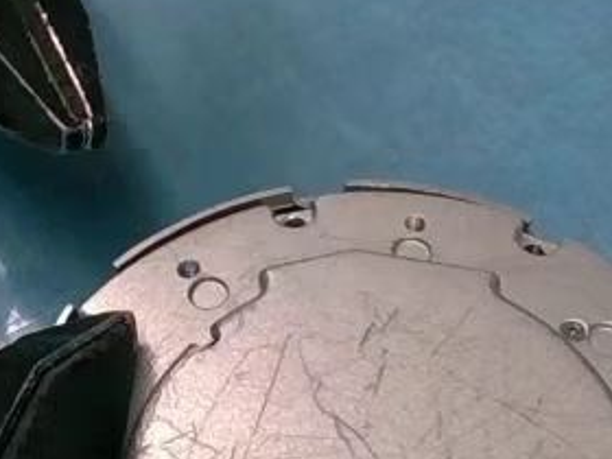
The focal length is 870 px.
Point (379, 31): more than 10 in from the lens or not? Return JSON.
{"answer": false}

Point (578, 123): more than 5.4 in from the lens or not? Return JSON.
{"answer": true}

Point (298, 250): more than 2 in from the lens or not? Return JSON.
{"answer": true}

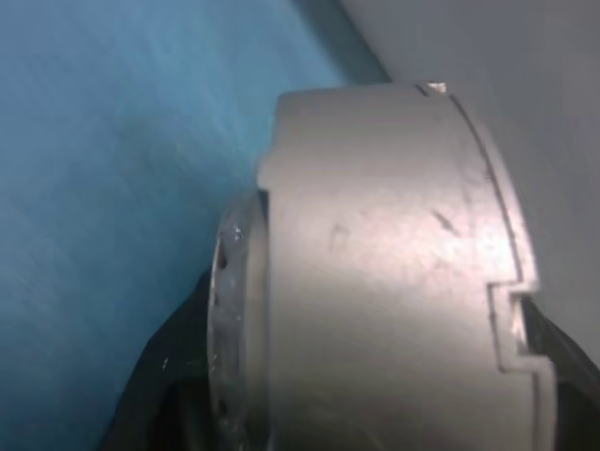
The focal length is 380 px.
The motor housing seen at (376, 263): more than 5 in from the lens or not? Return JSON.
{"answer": false}

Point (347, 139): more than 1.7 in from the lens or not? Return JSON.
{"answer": true}

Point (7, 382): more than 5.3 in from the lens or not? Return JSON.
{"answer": false}

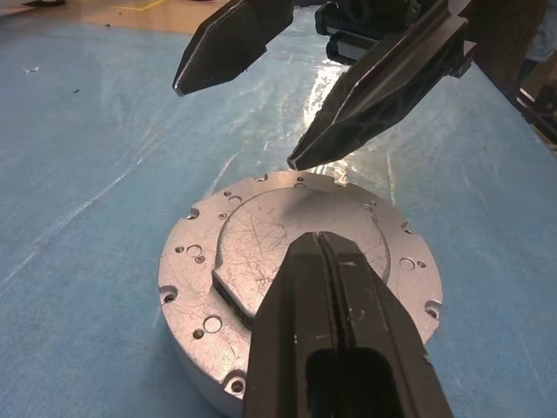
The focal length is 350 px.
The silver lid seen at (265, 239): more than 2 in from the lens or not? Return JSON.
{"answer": true}

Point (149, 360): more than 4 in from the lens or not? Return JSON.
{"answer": true}

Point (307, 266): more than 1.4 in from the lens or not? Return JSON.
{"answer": true}

